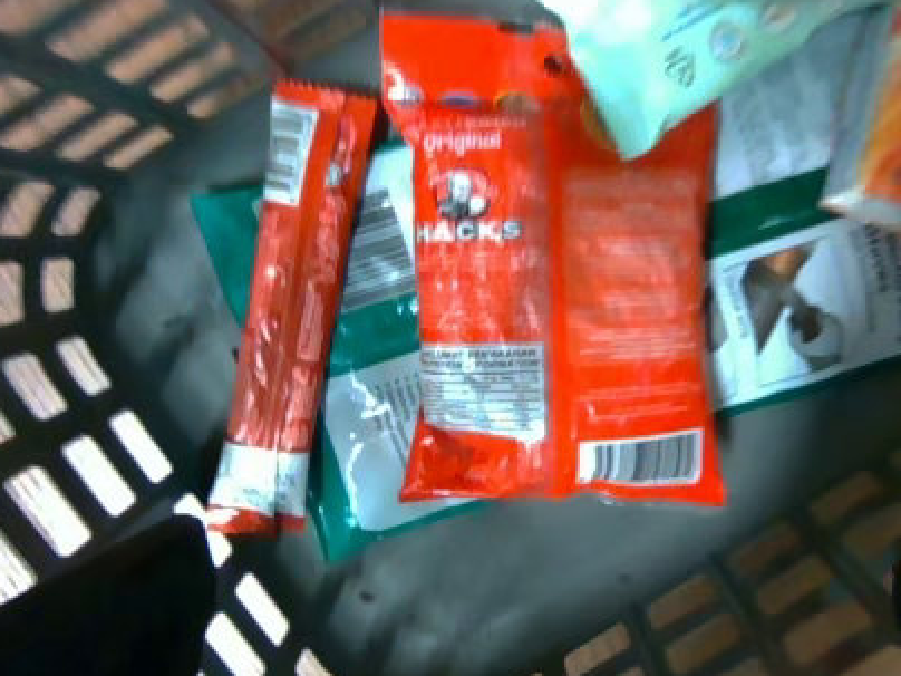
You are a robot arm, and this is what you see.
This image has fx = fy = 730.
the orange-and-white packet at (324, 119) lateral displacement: 0.074 m left.
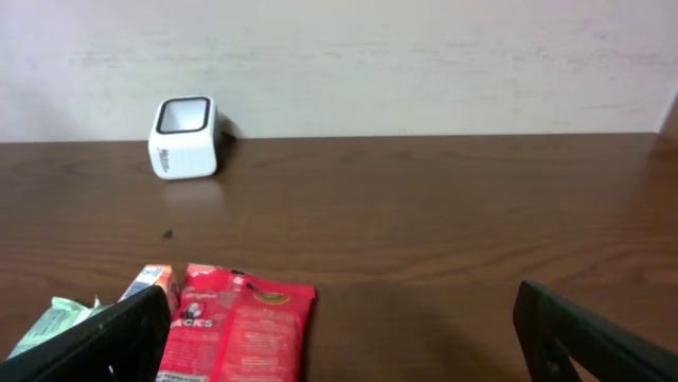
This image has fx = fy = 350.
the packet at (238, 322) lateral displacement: 0.069 m left.
